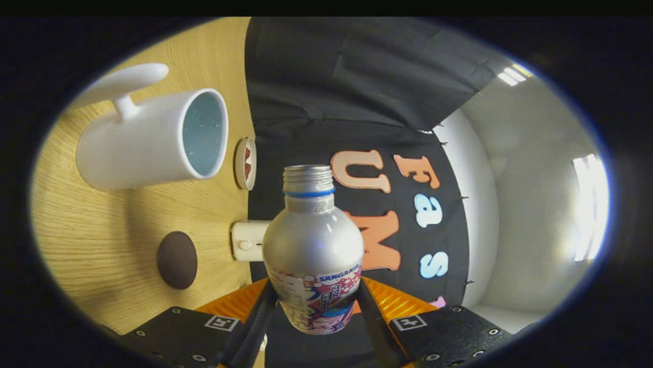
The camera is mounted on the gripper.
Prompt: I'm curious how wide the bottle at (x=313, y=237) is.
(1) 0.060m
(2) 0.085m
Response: 1

